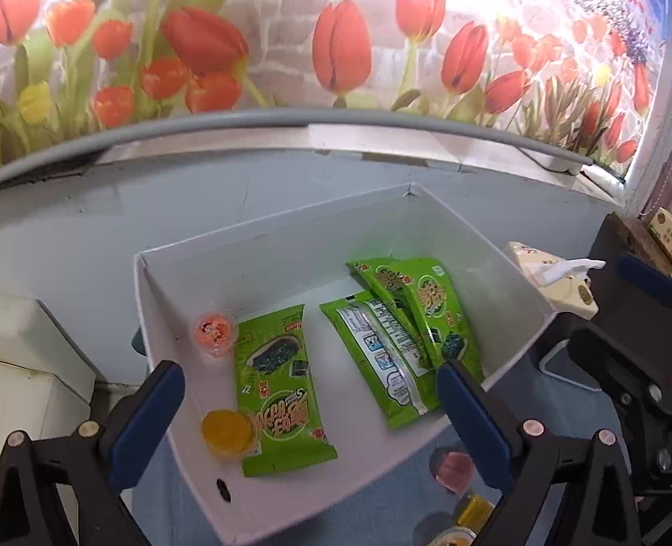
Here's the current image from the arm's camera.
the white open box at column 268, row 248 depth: 0.27m
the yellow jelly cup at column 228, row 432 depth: 0.20m
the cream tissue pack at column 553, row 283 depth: 0.30m
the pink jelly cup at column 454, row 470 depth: 0.21m
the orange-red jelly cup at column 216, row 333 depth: 0.26m
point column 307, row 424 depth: 0.22m
